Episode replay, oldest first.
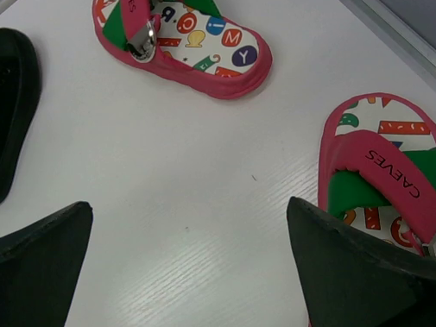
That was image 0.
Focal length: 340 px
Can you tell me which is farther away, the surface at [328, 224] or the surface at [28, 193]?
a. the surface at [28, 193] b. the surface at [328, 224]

a. the surface at [28, 193]

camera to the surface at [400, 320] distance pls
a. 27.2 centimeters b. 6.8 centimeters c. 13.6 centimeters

b. 6.8 centimeters

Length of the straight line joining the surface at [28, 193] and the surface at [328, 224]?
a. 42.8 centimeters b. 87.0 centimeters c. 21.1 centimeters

a. 42.8 centimeters

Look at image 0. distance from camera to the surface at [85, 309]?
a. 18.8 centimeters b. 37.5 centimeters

b. 37.5 centimeters

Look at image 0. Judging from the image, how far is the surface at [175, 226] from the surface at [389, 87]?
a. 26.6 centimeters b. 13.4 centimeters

a. 26.6 centimeters

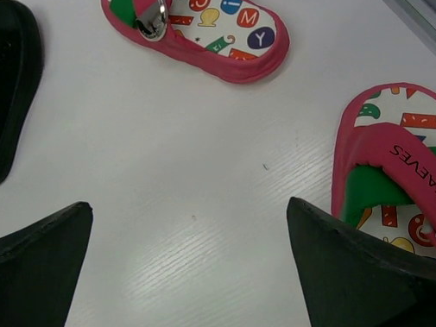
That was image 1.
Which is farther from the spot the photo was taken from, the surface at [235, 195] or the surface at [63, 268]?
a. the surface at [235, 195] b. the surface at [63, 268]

a. the surface at [235, 195]

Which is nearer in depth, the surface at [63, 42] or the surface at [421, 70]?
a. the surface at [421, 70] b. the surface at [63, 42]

a. the surface at [421, 70]

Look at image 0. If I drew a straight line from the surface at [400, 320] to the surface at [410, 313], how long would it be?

0.5 centimeters

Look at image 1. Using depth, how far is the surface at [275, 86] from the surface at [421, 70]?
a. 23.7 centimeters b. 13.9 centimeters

b. 13.9 centimeters

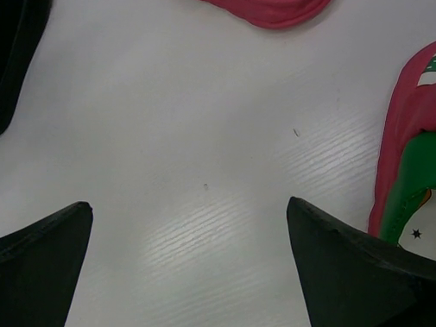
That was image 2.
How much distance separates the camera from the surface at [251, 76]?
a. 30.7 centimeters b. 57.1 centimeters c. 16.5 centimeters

a. 30.7 centimeters

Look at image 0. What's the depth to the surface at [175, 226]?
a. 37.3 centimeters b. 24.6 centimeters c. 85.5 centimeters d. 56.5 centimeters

a. 37.3 centimeters

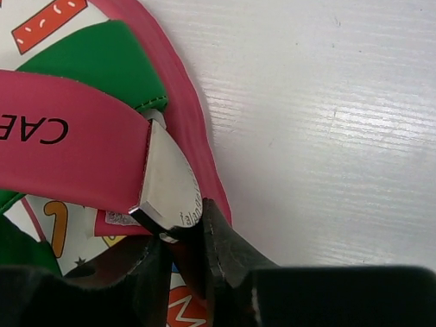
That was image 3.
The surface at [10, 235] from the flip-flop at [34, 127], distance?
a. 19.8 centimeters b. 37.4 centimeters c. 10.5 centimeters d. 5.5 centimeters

d. 5.5 centimeters

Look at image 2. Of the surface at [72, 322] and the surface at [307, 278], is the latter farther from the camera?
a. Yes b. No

b. No

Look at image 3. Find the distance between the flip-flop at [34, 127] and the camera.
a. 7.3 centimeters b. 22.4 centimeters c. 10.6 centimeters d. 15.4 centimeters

c. 10.6 centimeters

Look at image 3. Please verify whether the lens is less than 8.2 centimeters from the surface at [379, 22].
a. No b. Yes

a. No

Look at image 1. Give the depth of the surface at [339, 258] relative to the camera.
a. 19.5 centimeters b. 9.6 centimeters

b. 9.6 centimeters

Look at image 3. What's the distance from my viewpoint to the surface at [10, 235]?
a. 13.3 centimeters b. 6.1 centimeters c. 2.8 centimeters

a. 13.3 centimeters

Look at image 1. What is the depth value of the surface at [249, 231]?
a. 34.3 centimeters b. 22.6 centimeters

a. 34.3 centimeters

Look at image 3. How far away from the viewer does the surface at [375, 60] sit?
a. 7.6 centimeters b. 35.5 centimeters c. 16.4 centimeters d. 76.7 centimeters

c. 16.4 centimeters

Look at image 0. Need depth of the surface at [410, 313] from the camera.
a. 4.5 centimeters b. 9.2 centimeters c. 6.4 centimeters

c. 6.4 centimeters

